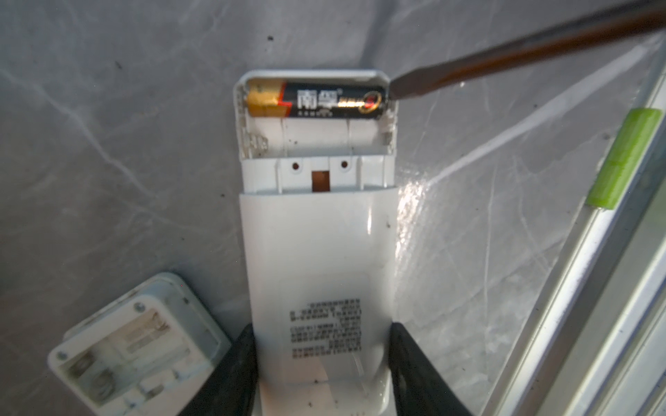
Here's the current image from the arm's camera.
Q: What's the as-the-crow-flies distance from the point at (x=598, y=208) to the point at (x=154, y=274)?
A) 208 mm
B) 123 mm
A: A
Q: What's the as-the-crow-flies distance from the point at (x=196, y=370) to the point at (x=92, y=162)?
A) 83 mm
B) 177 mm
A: A
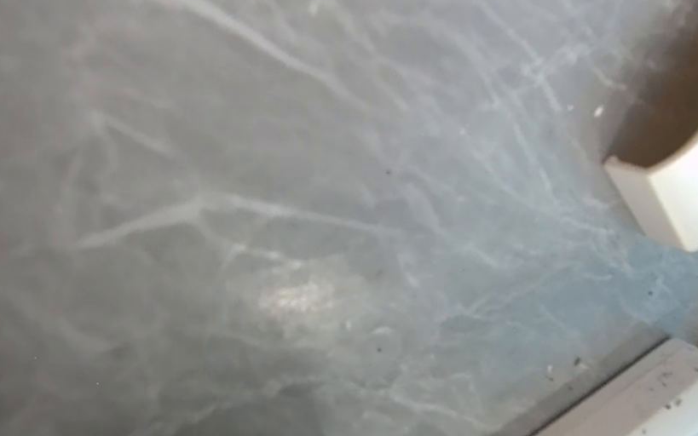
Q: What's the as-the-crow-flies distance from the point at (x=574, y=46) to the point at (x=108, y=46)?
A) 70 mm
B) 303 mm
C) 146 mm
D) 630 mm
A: A
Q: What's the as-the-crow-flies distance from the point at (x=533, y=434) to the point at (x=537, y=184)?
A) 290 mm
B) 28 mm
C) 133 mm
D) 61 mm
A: D
